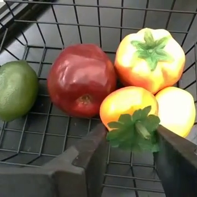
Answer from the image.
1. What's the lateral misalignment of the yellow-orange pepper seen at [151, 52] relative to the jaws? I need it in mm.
30 right
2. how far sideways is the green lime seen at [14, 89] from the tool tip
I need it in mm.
120 left
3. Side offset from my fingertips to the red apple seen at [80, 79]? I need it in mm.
42 left
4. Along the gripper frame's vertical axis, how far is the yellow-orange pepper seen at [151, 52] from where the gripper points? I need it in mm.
39 up
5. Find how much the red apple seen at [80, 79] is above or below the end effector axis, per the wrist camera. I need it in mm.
16 up
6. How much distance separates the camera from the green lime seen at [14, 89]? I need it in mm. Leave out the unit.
195
